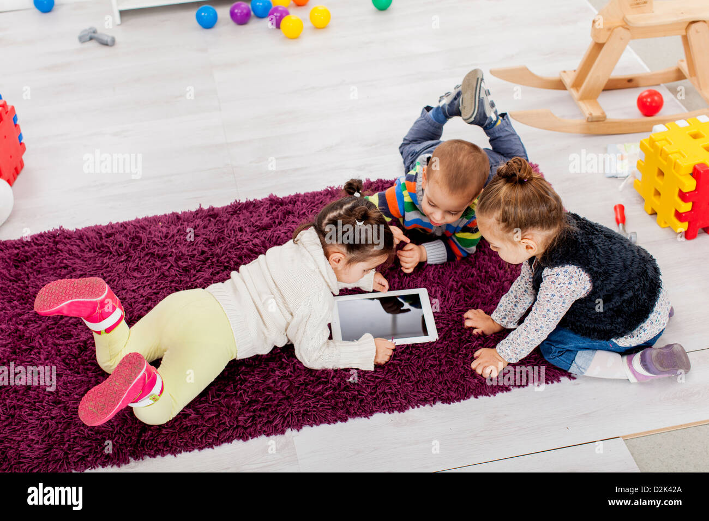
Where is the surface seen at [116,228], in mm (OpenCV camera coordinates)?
(-689, -93, 1890)

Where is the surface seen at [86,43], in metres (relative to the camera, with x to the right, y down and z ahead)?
(-1.08, -0.88, 2.63)

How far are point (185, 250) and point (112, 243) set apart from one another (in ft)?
0.70

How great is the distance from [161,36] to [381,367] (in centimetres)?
182

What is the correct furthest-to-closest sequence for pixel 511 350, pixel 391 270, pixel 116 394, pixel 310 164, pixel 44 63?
pixel 44 63, pixel 310 164, pixel 391 270, pixel 511 350, pixel 116 394

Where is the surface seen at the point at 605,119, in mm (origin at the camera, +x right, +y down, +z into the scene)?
(834, -470, 2164)

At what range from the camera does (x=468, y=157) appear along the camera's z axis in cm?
155

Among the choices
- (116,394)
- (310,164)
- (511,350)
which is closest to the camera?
(116,394)

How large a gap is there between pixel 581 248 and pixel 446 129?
3.26 ft

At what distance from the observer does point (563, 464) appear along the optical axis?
1427mm

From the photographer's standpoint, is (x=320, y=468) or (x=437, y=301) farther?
(x=437, y=301)

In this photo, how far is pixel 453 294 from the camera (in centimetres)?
172

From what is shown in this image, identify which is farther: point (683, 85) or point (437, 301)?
point (683, 85)

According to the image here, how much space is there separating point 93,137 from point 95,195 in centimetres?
31

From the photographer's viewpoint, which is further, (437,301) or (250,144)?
(250,144)

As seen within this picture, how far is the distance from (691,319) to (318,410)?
97 cm

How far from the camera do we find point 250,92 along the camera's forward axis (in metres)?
2.40

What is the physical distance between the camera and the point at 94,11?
279cm

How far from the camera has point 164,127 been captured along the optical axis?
2271mm

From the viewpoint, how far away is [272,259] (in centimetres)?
150

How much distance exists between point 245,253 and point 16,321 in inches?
23.7

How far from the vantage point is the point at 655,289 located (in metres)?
1.43

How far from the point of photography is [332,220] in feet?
4.68
